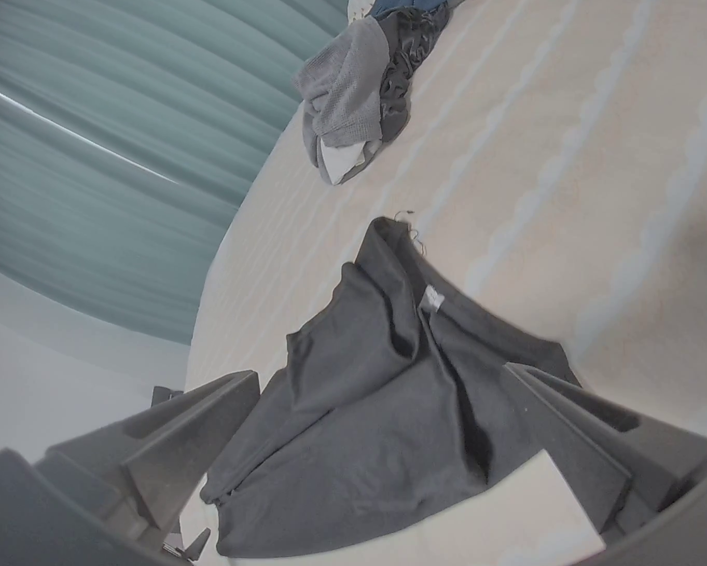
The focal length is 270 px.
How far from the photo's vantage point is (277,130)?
4.501 feet

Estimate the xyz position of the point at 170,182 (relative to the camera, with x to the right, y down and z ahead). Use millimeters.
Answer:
(-1147, -574, 1412)

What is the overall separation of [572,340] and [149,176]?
1.953 meters

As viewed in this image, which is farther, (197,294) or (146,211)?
(197,294)

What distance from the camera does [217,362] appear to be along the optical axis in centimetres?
68.3

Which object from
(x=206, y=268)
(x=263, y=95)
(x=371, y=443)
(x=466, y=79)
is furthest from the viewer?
(x=206, y=268)

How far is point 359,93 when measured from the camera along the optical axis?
272 millimetres

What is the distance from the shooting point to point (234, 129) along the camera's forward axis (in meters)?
1.308

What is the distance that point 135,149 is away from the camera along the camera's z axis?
3.959ft

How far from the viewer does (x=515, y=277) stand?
0.148 m

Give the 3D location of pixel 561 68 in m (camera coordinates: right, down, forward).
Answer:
(0.165, -0.164, 0.133)

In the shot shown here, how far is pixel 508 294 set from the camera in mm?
150

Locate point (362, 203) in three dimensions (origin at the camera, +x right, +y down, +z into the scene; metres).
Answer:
(0.011, -0.096, 0.316)

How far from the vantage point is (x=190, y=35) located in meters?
0.884

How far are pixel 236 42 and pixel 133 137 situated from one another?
80.3cm

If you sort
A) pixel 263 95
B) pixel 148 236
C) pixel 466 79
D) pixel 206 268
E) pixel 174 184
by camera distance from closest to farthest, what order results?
pixel 466 79 → pixel 263 95 → pixel 174 184 → pixel 148 236 → pixel 206 268

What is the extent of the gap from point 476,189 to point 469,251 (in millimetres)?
52

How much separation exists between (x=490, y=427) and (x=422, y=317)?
0.275 feet

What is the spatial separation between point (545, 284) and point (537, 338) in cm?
3.1

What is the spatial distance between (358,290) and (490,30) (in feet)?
1.096

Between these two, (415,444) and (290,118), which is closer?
(415,444)

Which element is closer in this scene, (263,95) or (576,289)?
(576,289)

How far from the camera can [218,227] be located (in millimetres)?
1713
